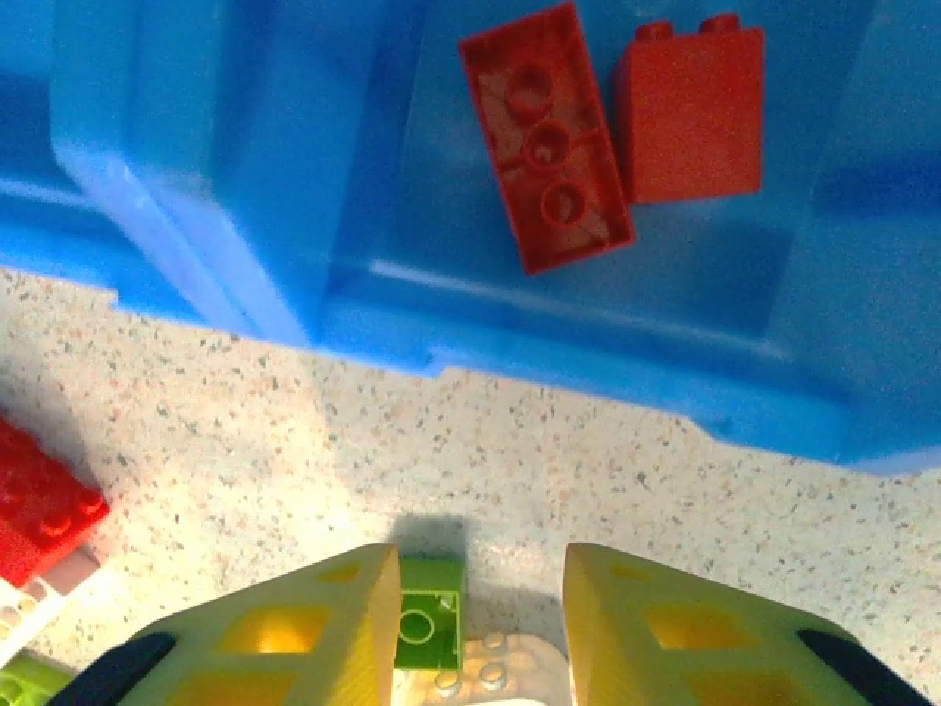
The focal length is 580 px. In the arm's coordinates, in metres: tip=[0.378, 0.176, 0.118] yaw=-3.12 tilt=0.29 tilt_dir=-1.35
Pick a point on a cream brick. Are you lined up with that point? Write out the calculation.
Cream brick: at (507, 675)
Spot straight below the gripper: (497, 405)
Offset right in the image ≈ 0.003 m
Offset up in the image ≈ -0.089 m
Image right, in the arm's axes = (cos(yaw), sin(yaw)) = (cos(-3.12), sin(-3.12)) = (-1.000, -0.022)
Image up, in the arm's axes = (-sin(yaw), cos(yaw)) = (0.022, -1.000)
Move = offset right × image right + offset up × image up = 0.003 × (-1.000, -0.022) + (-0.089) × (0.022, -1.000) = (-0.005, 0.089) m
New position = tip + move = (0.378, 0.176) + (-0.005, 0.089) = (0.373, 0.265) m
Length of the move = √((-0.005)² + 0.089²) = 0.089 m
Lined up (within 0.02 m)? 0.089 ≥ 0.02, so no
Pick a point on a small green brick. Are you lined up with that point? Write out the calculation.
Small green brick: at (425, 633)
Spot straight below the gripper: (497, 405)
Offset right in the image ≈ -0.025 m
Offset up in the image ≈ -0.075 m
Image right, in the arm's axes = (cos(yaw), sin(yaw)) = (cos(-3.12), sin(-3.12)) = (-1.000, -0.022)
Image up, in the arm's axes = (-sin(yaw), cos(yaw)) = (0.022, -1.000)
Move = offset right × image right + offset up × image up = -0.025 × (-1.000, -0.022) + (-0.075) × (0.022, -1.000) = (0.023, 0.076) m
New position = tip + move = (0.378, 0.176) + (0.023, 0.076) = (0.401, 0.252) m
Length of the move = √(0.023² + 0.076²) = 0.079 m
Lined up (within 0.02 m)? 0.079 ≥ 0.02, so no
